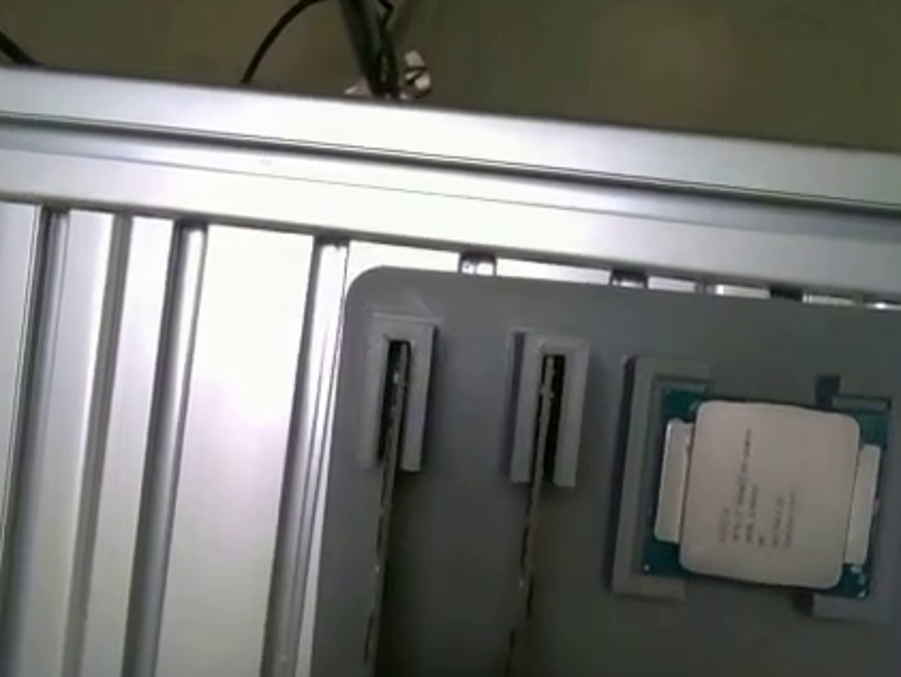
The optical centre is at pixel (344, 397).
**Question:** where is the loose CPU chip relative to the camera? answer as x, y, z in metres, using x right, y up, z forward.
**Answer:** 0.101, -0.023, 0.197

